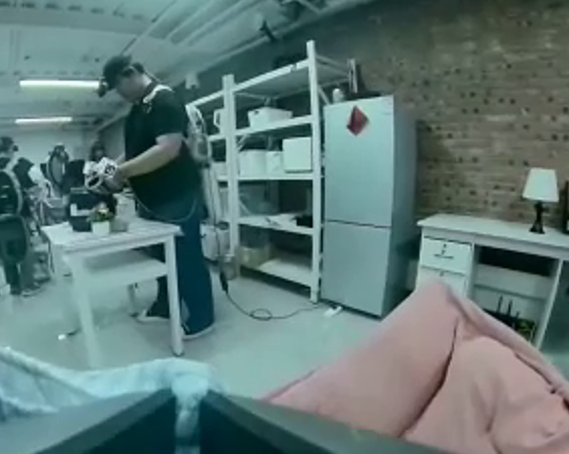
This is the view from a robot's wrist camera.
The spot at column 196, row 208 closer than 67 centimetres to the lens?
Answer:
No
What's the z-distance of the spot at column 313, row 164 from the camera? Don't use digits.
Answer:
Two hundred twenty-two centimetres
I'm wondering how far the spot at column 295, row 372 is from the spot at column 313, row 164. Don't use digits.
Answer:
One hundred thirty-nine centimetres
